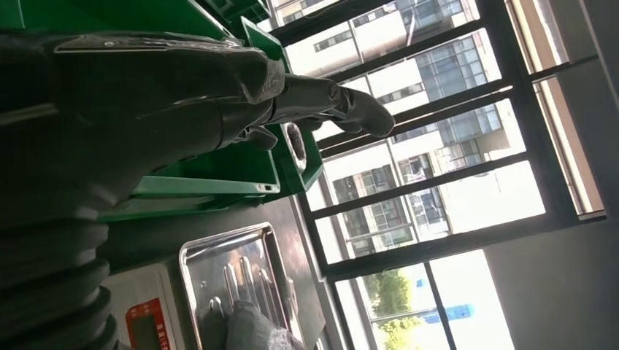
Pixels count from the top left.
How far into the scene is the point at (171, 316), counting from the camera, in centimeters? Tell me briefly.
Looks like 26.5cm.
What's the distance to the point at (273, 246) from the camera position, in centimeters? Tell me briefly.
Approximately 46.9cm.
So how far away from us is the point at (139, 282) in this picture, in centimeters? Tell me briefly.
25.6cm from the camera.
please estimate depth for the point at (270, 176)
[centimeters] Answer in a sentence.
It's roughly 48.0cm from the lens.
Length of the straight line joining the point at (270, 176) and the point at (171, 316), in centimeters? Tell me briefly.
Approximately 25.1cm.
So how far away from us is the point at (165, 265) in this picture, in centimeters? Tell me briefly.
About 27.1cm from the camera.
